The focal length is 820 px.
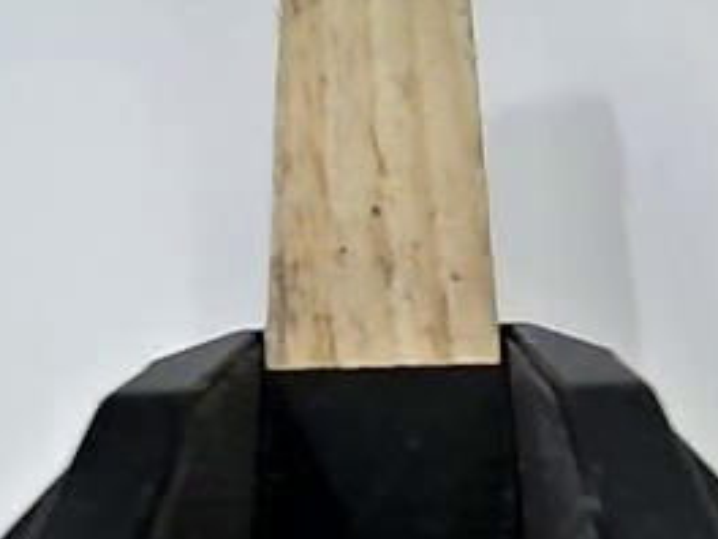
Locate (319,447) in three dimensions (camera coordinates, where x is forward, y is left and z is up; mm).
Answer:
(91, 4, -20)

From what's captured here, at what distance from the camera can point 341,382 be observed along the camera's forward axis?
0.310 ft

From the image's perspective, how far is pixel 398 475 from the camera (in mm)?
89

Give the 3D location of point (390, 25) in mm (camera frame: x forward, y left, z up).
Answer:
(119, -5, 34)

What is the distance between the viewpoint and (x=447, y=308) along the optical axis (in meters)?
0.097

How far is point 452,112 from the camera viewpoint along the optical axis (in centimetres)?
11.1

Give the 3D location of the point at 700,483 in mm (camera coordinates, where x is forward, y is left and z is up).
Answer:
(62, -27, -17)

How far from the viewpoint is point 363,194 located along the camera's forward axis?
107 mm

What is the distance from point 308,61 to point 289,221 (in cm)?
2.6

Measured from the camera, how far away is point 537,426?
0.079 meters

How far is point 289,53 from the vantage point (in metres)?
0.119

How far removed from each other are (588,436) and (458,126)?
5.5 centimetres

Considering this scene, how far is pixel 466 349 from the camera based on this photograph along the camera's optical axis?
0.308 ft

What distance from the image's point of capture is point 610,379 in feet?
0.244
